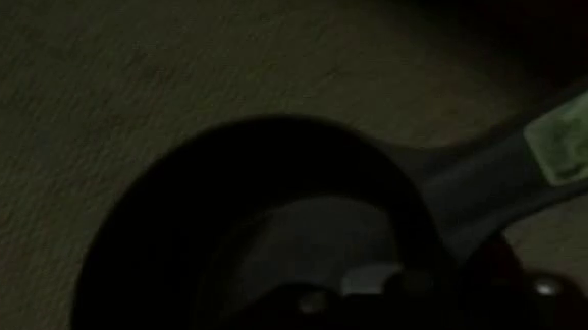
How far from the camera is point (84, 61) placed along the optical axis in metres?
0.238

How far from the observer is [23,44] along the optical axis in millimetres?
237

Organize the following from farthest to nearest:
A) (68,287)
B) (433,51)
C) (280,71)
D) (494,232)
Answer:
(433,51) > (280,71) > (68,287) > (494,232)

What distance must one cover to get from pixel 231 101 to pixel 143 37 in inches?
1.43

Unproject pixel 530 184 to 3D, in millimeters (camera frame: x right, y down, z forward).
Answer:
(46, 4, 145)

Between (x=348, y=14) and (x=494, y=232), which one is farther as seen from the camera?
(x=348, y=14)

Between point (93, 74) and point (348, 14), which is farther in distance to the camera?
point (348, 14)

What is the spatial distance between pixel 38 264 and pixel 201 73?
79 millimetres

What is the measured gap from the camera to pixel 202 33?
25.6cm

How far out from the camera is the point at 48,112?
23.1 centimetres

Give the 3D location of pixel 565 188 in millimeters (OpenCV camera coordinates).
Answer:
(52, 5, 142)

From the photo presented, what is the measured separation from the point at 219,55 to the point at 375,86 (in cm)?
5.9

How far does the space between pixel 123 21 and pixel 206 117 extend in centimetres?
4.3

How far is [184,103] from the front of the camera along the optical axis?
240 millimetres

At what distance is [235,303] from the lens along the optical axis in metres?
0.204

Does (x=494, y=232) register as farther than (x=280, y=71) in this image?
No

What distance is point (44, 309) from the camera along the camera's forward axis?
0.219 meters

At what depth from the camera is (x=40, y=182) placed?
22.6 cm

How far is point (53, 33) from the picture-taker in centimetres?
24.0

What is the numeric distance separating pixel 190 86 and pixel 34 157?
0.053m

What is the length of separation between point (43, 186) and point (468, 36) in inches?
7.32

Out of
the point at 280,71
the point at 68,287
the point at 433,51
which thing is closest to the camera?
the point at 68,287

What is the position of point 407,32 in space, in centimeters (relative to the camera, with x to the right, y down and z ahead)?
(4.5, -5.3, 30.1)
